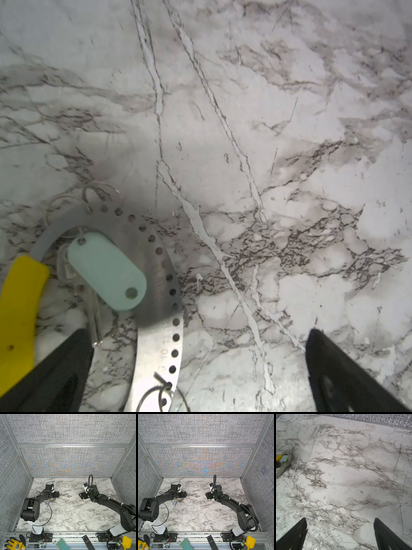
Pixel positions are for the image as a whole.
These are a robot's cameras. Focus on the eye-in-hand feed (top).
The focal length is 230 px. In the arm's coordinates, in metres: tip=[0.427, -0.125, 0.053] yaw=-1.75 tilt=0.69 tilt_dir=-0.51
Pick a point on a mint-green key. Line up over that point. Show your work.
Mint-green key: at (107, 271)
Where the gripper would land: (173, 316)
Error right in the image ≈ -0.039 m
Error up in the image ≈ 0.025 m
Image right, in the arm's axes = (cos(yaw), sin(yaw)) = (cos(-1.75), sin(-1.75)) = (-0.178, -0.984)
Image up, in the arm's axes = (-sin(yaw), cos(yaw)) = (0.984, -0.178)
Move = error right · image right + error up · image up = -0.039 · (-0.178, -0.984) + 0.025 · (0.984, -0.178) = (0.032, 0.034) m
Target = tip + move = (0.427, -0.125) + (0.032, 0.034) = (0.459, -0.091) m
Distance to move = √(0.032² + 0.034²) = 0.047 m
Lined up to begin with (within 0.02 m)? 0.047 ≥ 0.02, so no
